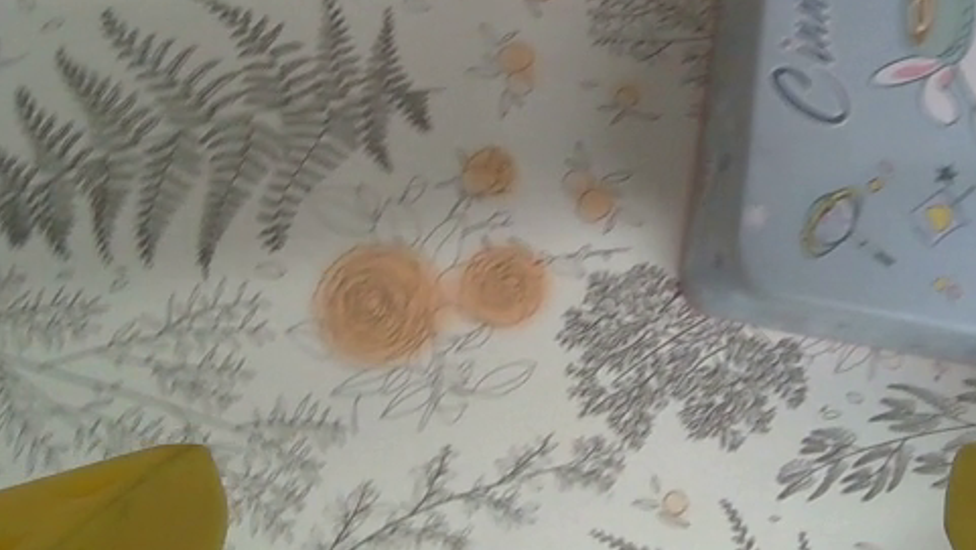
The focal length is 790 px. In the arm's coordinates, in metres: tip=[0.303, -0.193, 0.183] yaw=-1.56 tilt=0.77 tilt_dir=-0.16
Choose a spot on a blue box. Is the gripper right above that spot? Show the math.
Blue box: at (938, 173)
Where the gripper would land: (528, 449)
Error right in the image: about 0.105 m
Error up in the image: about 0.072 m
Image right, in the arm's axes = (cos(yaw), sin(yaw)) = (cos(-1.56), sin(-1.56)) = (0.011, -1.000)
Image up, in the arm's axes = (-sin(yaw), cos(yaw)) = (1.000, 0.011)
Move = error right * image right + error up * image up = 0.105 * (0.011, -1.000) + 0.072 * (1.000, 0.011) = (0.073, -0.104) m
New position = tip + move = (0.303, -0.193) + (0.073, -0.104) = (0.376, -0.297) m
Length of the move = sqrt(0.073^2 + (-0.104)^2) = 0.127 m
Lined up (within 0.02 m)? 0.127 >= 0.02, so no
